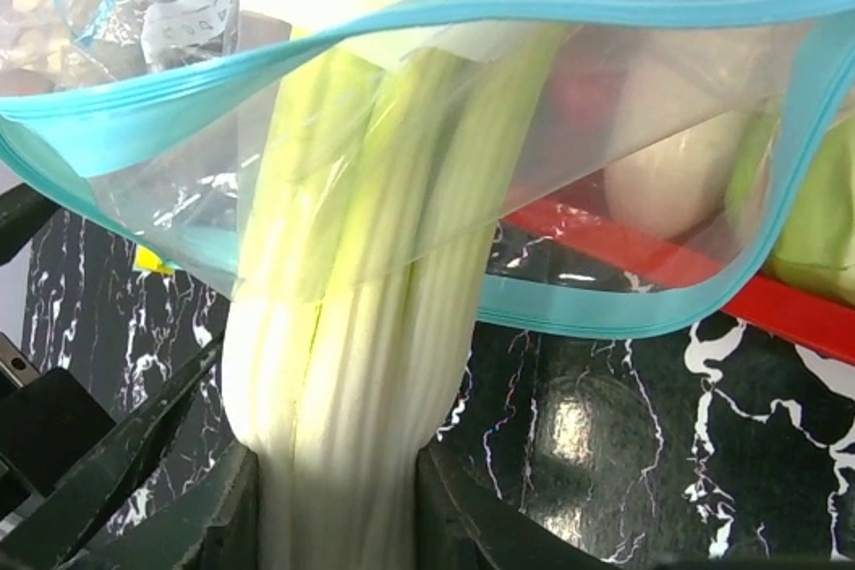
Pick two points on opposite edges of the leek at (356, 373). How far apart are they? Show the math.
True span ≈ 4.7 cm
Opposite edges: (225, 345), (454, 395)
Span in the image = sqrt((454 - 225)^2 + (395 - 345)^2) = 234 px
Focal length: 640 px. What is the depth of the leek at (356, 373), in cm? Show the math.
Distance from the camera = focal length * true span / span in the image = 640 * 4.7 / 234 = 12.9 cm
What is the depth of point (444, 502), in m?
0.102
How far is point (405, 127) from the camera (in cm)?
11.1
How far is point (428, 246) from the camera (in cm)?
11.9
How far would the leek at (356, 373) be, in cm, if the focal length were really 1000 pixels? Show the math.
Distance from the camera = focal length * true span / span in the image = 1000 * 4.7 / 234 = 20.1 cm
